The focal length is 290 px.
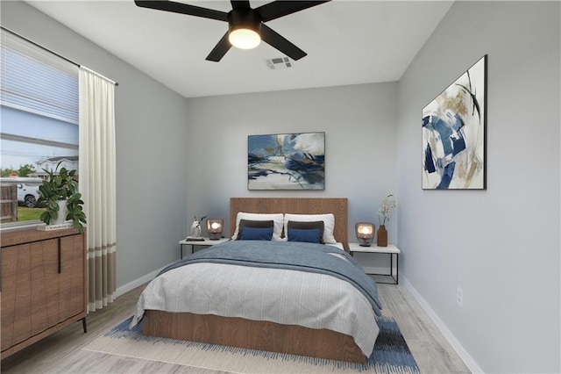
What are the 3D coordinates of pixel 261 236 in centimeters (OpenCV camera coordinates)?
(-25, 65, 377)

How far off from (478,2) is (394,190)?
2.59 meters

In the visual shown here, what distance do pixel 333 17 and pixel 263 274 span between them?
232 cm

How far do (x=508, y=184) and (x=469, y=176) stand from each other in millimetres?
416

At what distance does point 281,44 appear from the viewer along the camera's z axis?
234 centimetres

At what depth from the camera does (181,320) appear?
94.0 inches

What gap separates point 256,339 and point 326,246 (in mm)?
1393

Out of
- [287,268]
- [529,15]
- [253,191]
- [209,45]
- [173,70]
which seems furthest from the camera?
[253,191]

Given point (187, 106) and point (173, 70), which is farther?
point (187, 106)

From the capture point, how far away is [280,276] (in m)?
2.30

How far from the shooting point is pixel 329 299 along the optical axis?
210 centimetres

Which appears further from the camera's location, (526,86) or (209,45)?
(209,45)

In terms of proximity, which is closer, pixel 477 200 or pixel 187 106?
pixel 477 200

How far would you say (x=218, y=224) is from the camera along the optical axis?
4410 mm

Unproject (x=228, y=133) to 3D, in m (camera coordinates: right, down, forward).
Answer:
(-0.86, -0.89, 4.73)

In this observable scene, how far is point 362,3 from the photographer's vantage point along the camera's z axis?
7.68 ft

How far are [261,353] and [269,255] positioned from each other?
2.62 ft

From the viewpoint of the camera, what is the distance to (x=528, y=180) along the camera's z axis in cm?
148

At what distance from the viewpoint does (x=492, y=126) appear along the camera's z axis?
1.81 meters

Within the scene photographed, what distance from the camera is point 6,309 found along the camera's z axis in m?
1.87

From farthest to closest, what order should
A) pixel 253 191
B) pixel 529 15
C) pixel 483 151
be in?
pixel 253 191
pixel 483 151
pixel 529 15

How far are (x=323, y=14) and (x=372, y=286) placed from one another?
2.43 m

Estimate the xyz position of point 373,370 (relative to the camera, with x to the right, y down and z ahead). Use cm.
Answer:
(65, 128, 200)
